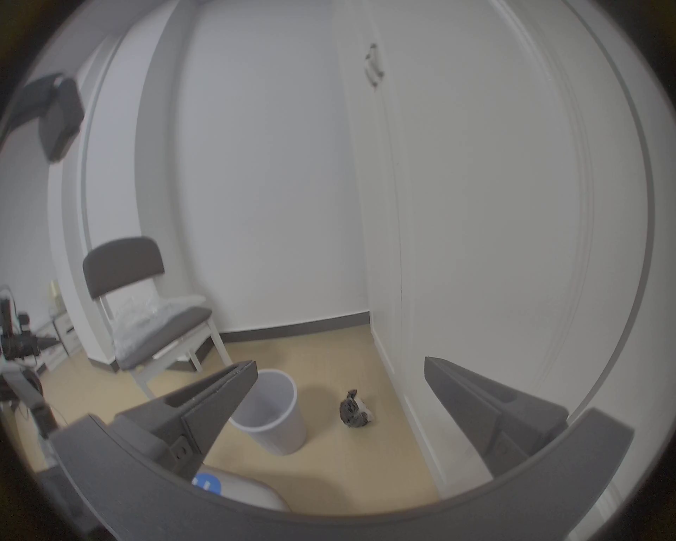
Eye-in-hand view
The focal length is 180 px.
From the camera's viewpoint, the farther of the spot at pixel (491, 309) and the spot at pixel (305, 198) is the spot at pixel (305, 198).
Weighing the spot at pixel (470, 296) against the spot at pixel (418, 401) for camera distance, the nearer is the spot at pixel (470, 296).
The estimated distance from the spot at pixel (470, 296) to the spot at pixel (488, 224) is 0.10 m.
A string stretched from the spot at pixel (305, 198) to the spot at pixel (491, 309) would measure 0.92 m.
